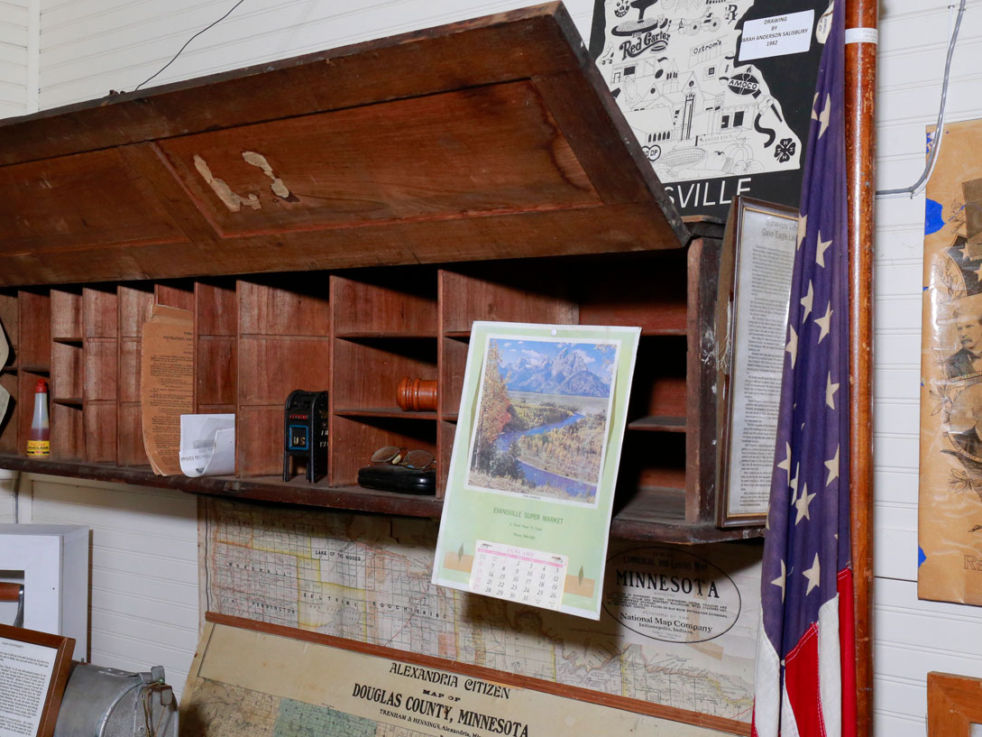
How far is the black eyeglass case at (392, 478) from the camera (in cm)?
255.1
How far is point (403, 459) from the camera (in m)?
2.75
